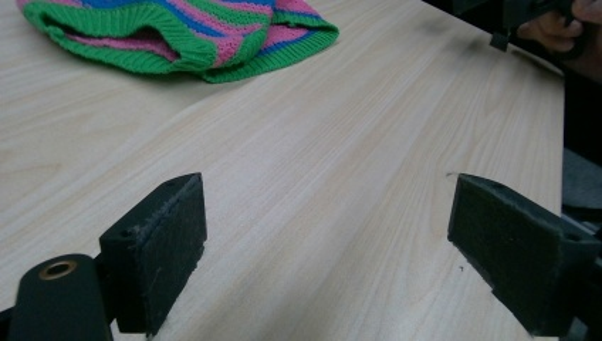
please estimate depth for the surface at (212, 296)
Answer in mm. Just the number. 125
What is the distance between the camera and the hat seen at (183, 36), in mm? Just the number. 197
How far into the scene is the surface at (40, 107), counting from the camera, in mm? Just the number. 164
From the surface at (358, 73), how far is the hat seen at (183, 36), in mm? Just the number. 138
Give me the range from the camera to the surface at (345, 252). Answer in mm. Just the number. 151
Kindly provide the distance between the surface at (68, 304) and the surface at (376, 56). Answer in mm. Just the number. 289
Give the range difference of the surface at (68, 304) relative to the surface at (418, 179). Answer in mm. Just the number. -144
